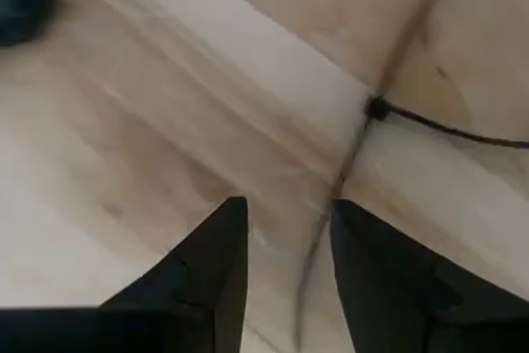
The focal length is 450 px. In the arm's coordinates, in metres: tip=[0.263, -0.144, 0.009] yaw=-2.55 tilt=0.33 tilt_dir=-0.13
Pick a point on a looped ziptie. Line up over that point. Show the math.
Looped ziptie: pixel (420, 110)
Spot straight below the gripper: (305, 207)
Error right in the image ≈ 0.029 m
Error up in the image ≈ 0.027 m
Image right, in the arm's axes = (cos(yaw), sin(yaw)) = (cos(-2.55), sin(-2.55)) = (-0.830, -0.558)
Image up, in the arm's axes = (-sin(yaw), cos(yaw)) = (0.558, -0.830)
Move = error right * image right + error up * image up = 0.029 * (-0.830, -0.558) + 0.027 * (0.558, -0.830) = (-0.009, -0.039) m
Goal = tip + move = (0.263, -0.144) + (-0.009, -0.039) = (0.254, -0.183) m
Distance to move = sqrt((-0.009)^2 + (-0.039)^2) = 0.040 m
Already lined up (within 0.02 m)? 0.040 >= 0.02, so no
